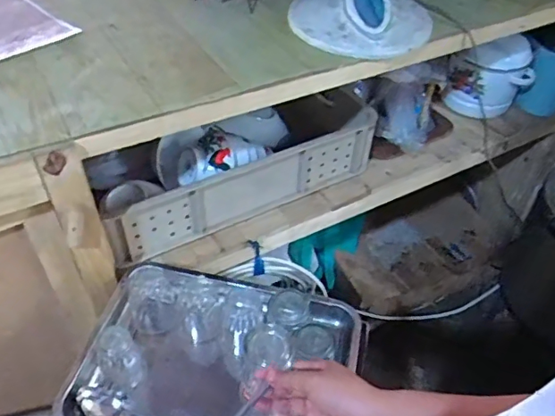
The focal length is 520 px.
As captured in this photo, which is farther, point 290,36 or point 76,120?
point 290,36

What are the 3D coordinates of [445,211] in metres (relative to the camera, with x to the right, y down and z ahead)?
(0.558, 0.010, 1.715)

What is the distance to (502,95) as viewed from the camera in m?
1.262

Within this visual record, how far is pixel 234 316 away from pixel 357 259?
2.852 feet

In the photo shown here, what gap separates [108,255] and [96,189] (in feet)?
0.834

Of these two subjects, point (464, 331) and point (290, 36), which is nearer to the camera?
point (290, 36)

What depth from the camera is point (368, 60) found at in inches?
33.49

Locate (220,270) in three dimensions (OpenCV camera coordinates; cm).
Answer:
(-11.1, 12.2, 99.9)

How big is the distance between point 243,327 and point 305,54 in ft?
1.489

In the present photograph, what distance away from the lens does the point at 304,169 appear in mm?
1049

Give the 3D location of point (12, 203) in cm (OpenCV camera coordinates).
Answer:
(-34.2, -0.6, 66.6)

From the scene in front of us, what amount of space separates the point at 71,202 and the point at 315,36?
471mm

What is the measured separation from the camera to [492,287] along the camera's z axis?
5.174 feet

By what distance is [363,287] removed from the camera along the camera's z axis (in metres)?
1.467

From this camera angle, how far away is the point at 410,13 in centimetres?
93.2

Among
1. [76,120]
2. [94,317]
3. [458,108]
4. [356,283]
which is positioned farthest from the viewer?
[356,283]

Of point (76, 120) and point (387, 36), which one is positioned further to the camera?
point (387, 36)

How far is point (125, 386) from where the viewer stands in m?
0.737

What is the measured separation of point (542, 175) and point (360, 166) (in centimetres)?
71.5

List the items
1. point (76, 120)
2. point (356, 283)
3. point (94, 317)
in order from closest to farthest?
point (76, 120)
point (94, 317)
point (356, 283)

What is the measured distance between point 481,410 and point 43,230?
61.1cm

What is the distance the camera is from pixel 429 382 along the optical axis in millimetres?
1590

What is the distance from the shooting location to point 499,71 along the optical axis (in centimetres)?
120.6
